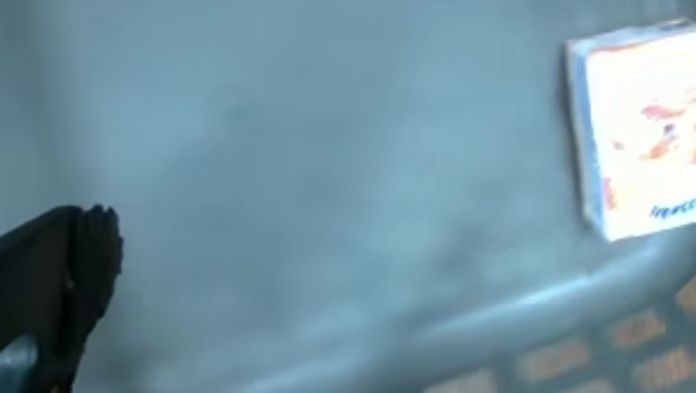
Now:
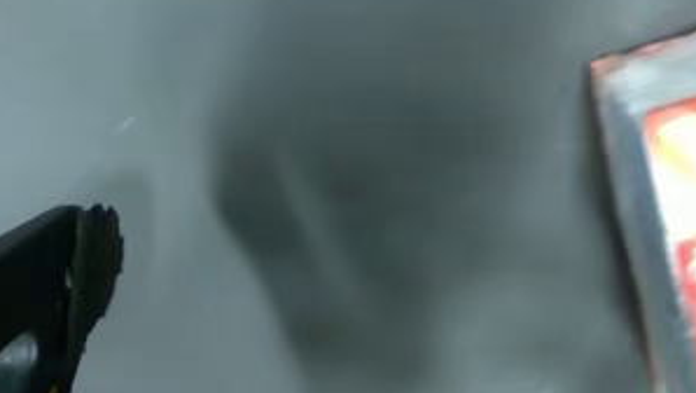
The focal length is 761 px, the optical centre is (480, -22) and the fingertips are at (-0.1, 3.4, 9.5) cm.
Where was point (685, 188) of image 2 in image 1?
[602, 83]
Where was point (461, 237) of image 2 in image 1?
[502, 119]
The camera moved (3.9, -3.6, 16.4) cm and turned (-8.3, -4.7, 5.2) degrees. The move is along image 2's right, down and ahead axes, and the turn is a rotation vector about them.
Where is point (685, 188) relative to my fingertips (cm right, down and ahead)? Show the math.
Same point in image 1: (602, 83)
Lens distortion: small
Corrected for the turn = (602, 83) rotated by (8.3, 4.7, -5.2) degrees = (670, -41)
Parallax in y = -41 − 188 = -229 px
Pixels from centre = -41 − (-22) = -19 px
Depth = (focal length × move down − pixels from centre × move ahead) / parallax = (761 × (-3.6) − (-19) × 16.4) / (-229) = (-2739.6 − (-311.6)) / (-229) = -2428 / (-229) = 10.6 cm
Right of the camera = (x − centre x) × depth / focal length = (685 − 480) × 10.6 / 761 = 2.9 cm
Down from the camera = (y − centre y) × depth / focal length = (188 − (-22)) × 10.6 / 761 = 2.9 cm
From the fingertips = (right, down, depth) − fingertips = (2.9, 2.9, 10.6) − (-0.1, 3.4, 9.5) = (3.0, -0.5, 1.1) cm
Between the fingers? maybe
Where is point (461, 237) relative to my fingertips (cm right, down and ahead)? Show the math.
Same point in image 1: (502, 119)
Lens distortion: small
Corrected for the turn = (502, 119) rotated by (8.3, 4.7, -5.2) degrees = (572, 2)
Parallax in y = 2 − 237 = -235 px
Pixels from centre = 2 − (-22) = 24 px
Depth = (focal length × move down − pixels from centre × move ahead) / parallax = (761 × (-3.6) − 24 × 16.4) / (-235) = (-2739.6 − 393.6) / (-235) = -3133.2 / (-235) = 13.3 cm
Right of the camera = (x − centre x) × depth / focal length = (461 − 480) × 13.3 / 761 = -0.3 cm
Down from the camera = (y − centre y) × depth / focal length = (237 − (-22)) × 13.3 / 761 = 4.5 cm
From the fingertips = (right, down, depth) − fingertips = (-0.3, 4.5, 13.3) − (-0.1, 3.4, 9.5) = (-0.2, 1.1, 3.8) cm
Between the fingers? no
